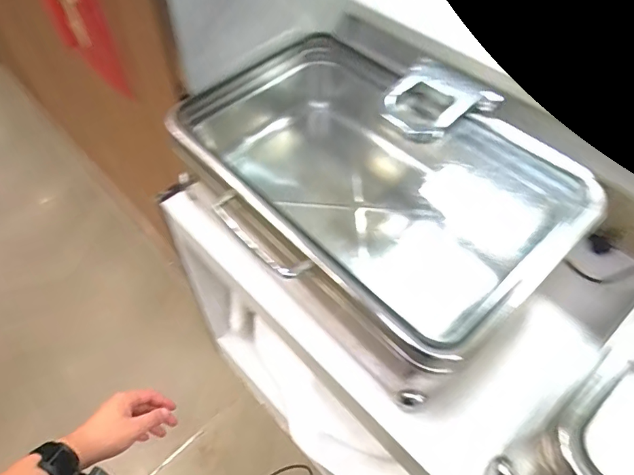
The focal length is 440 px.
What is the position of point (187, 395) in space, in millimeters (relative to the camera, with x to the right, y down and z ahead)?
(-441, 537, 1468)

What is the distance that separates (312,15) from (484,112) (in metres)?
0.392

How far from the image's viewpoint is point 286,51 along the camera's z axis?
0.785 m

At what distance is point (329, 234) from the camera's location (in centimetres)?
73.9

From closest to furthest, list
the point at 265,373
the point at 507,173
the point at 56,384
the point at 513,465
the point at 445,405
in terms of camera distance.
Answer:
1. the point at 513,465
2. the point at 507,173
3. the point at 445,405
4. the point at 265,373
5. the point at 56,384

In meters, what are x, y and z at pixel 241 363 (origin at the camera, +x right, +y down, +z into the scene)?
(-0.227, 0.377, 1.302)

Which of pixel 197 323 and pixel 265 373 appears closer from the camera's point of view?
pixel 265 373

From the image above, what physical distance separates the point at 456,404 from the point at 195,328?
99.8 cm

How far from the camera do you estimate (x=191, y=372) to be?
1.478 meters

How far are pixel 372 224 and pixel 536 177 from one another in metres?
0.257

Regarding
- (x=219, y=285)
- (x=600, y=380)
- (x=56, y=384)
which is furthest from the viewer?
(x=56, y=384)

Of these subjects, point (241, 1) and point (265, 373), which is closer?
point (241, 1)

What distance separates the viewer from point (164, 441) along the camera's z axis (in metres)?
1.354

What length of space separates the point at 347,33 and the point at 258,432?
1.080 metres

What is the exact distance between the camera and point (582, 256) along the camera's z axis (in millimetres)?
772

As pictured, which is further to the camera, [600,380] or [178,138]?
[178,138]

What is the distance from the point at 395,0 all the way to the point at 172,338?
1202 millimetres

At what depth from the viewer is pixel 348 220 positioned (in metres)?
0.739

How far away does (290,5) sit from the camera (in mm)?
801

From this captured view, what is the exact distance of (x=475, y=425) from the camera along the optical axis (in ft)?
2.196

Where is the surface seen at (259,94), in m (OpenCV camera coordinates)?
(-0.105, -0.259, 0.792)

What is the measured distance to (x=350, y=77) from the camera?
0.909 m

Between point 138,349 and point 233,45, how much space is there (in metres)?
1.135
